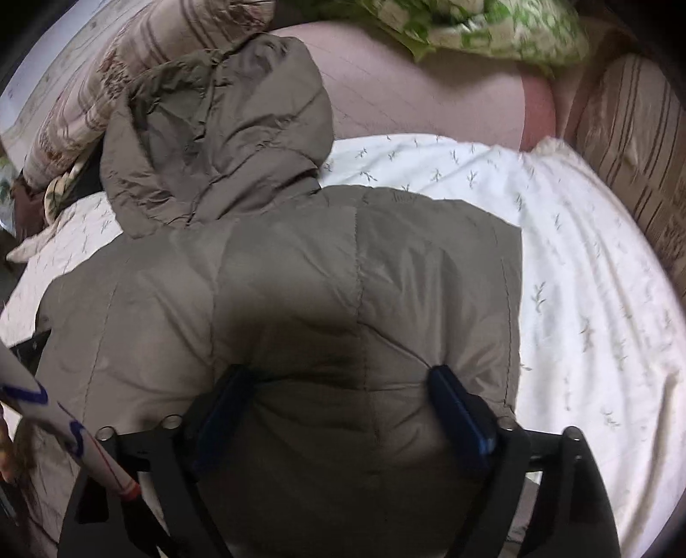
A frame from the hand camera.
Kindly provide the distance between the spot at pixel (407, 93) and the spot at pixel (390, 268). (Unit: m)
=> It comes to 0.311 m.
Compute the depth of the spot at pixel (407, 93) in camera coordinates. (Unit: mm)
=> Estimated at 272 mm.
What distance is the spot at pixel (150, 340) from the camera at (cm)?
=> I'd say 11.1 cm.
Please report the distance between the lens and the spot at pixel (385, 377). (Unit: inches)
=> The spot at pixel (385, 377) sits about 4.2 in away.
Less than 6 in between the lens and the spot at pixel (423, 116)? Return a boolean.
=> False
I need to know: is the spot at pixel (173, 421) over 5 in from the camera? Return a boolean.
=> False
